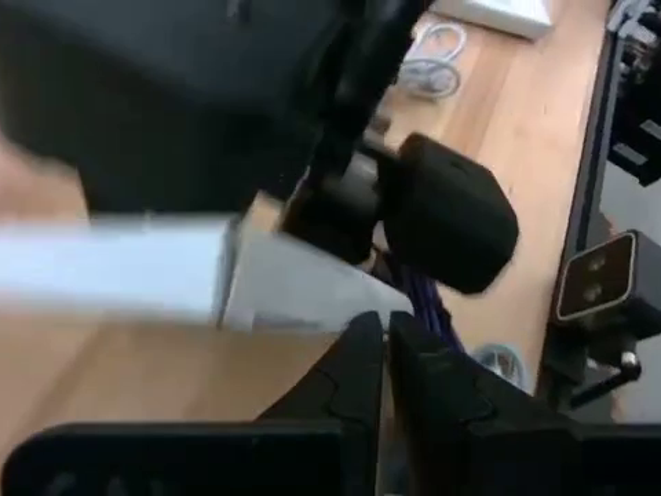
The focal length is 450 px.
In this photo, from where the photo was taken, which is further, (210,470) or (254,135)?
(254,135)

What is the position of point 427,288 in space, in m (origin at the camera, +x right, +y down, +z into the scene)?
(0.034, 0.014, 0.154)

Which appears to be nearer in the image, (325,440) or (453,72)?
(325,440)

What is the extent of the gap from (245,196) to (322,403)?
4.6 cm

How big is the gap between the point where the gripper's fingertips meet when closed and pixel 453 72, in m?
0.224

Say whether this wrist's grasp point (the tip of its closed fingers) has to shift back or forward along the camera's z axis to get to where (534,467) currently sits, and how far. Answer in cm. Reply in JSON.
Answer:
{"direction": "back", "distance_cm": 6.9}

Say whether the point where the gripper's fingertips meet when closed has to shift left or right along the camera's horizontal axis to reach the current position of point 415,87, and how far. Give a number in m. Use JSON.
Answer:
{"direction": "right", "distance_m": 0.038}

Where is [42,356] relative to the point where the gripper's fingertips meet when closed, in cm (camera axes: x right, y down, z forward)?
(-12.2, 2.0, 6.0)

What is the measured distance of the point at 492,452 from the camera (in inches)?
1.91

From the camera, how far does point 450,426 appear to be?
0.200 feet

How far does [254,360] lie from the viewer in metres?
0.191

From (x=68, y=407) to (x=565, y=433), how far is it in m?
0.178

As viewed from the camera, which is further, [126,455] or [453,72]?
[453,72]

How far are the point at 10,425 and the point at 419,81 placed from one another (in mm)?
260

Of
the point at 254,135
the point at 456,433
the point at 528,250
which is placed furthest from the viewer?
the point at 528,250

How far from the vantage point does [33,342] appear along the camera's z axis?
170 millimetres

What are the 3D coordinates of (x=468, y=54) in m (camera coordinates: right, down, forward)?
(0.096, -0.134, 0.307)

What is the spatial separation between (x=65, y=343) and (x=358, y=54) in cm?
15.2

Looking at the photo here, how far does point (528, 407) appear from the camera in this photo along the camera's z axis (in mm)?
61

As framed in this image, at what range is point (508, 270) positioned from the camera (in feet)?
0.770

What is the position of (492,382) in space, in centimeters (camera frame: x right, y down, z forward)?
(2.5, 2.1, 6.8)

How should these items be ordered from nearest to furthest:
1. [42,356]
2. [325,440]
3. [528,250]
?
[325,440] → [42,356] → [528,250]

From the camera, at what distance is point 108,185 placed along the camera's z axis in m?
0.093

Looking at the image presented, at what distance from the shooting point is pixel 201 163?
0.280 feet

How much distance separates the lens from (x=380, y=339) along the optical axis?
8.7cm

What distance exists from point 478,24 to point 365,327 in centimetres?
31.1

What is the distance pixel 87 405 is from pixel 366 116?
146 mm
